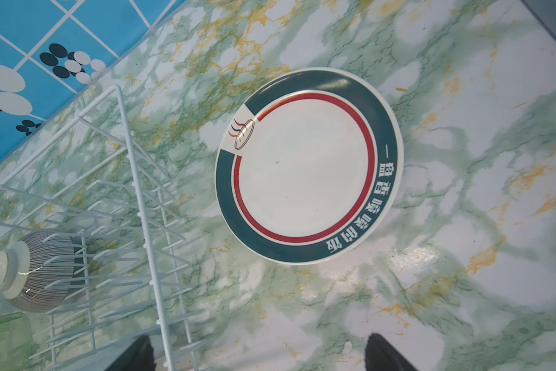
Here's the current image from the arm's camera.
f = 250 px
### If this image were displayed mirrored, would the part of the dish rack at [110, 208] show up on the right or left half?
right

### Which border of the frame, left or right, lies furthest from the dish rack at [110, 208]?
right

